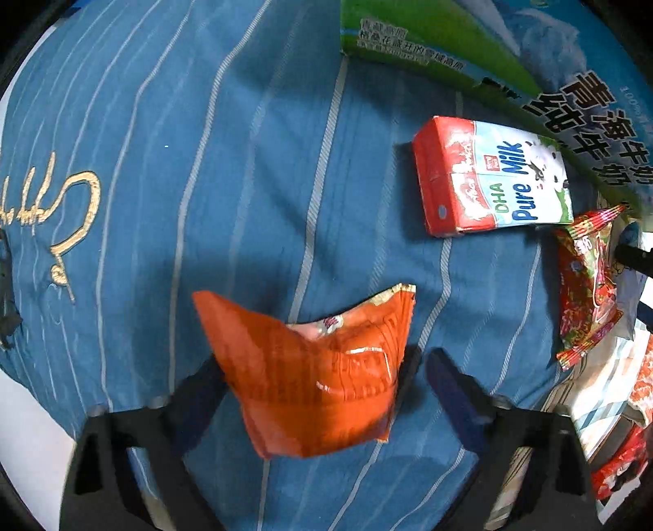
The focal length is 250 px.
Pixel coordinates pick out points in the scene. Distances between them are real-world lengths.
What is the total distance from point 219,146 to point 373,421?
0.142 metres

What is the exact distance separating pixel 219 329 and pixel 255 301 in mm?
27

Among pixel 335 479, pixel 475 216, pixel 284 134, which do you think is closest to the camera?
pixel 475 216

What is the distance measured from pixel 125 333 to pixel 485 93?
24.9 centimetres

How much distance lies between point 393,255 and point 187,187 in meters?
0.102

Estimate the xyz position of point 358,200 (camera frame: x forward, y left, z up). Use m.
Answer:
(0.105, -0.014, 0.033)

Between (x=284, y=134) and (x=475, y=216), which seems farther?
(x=284, y=134)

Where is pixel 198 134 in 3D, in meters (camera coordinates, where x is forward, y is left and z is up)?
(0.098, 0.064, 0.071)

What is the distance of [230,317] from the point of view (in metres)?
0.082

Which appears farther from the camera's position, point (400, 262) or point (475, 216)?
point (400, 262)

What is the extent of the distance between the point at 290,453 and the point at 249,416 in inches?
0.91

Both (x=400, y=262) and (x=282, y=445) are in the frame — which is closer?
(x=282, y=445)

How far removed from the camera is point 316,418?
84mm

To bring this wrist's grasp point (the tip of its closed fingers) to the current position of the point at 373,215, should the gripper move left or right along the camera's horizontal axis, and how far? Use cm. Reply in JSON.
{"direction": "right", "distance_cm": 2.0}

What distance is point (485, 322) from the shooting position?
112 mm

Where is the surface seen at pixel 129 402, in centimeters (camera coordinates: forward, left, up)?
(11.2, 13.1, -8.3)

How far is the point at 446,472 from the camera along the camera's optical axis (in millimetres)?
124

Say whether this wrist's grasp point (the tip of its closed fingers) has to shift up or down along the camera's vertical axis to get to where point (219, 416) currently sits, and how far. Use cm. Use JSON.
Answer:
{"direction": "down", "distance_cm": 4.2}

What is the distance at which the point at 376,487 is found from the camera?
124 mm

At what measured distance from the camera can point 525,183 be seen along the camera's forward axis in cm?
7.8

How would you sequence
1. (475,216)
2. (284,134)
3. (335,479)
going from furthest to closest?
(335,479) → (284,134) → (475,216)

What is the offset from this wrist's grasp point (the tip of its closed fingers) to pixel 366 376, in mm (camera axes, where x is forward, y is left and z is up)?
(-39, -15, -4)

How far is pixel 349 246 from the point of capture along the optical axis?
107 millimetres

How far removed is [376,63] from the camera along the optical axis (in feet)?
0.314

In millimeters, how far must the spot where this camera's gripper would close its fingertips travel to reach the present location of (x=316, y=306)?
31

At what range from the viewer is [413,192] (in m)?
0.105

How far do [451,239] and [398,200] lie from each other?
0.104 feet
